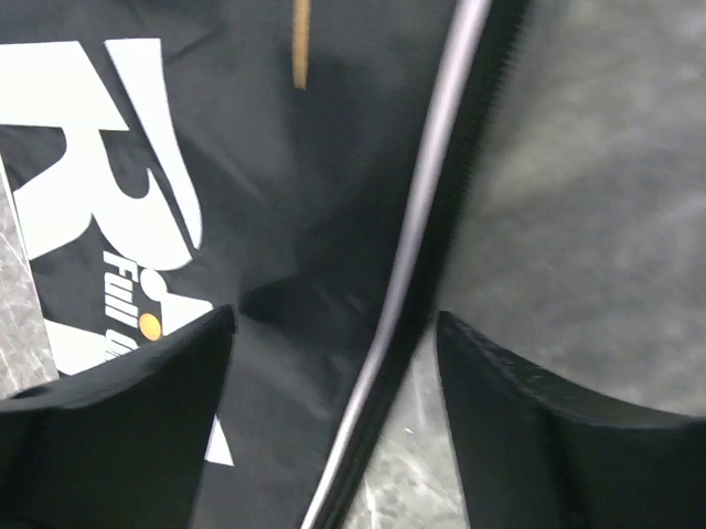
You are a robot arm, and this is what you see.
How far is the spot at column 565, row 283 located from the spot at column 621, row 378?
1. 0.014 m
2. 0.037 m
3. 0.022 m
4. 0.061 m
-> 2
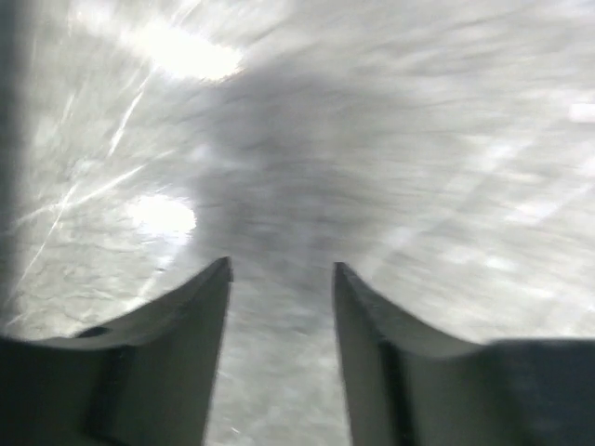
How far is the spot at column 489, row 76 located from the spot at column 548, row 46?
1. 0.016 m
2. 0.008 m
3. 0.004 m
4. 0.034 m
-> 4
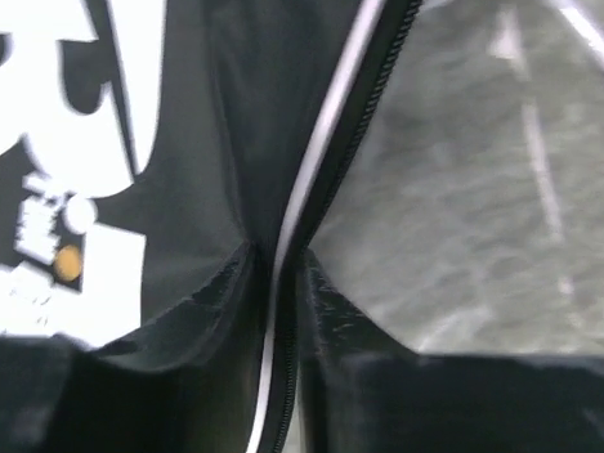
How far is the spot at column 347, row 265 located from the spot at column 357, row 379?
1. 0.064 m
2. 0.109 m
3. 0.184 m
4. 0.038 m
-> 3
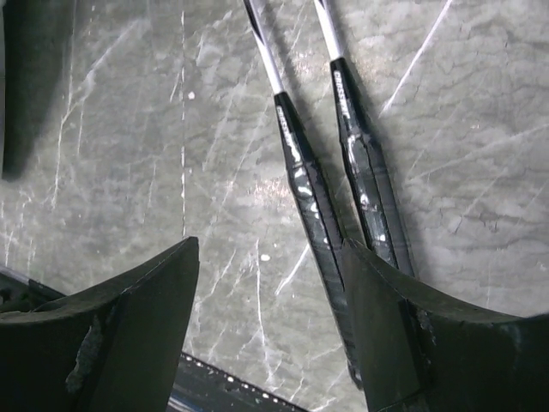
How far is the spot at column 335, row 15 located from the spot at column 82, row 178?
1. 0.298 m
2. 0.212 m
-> 1
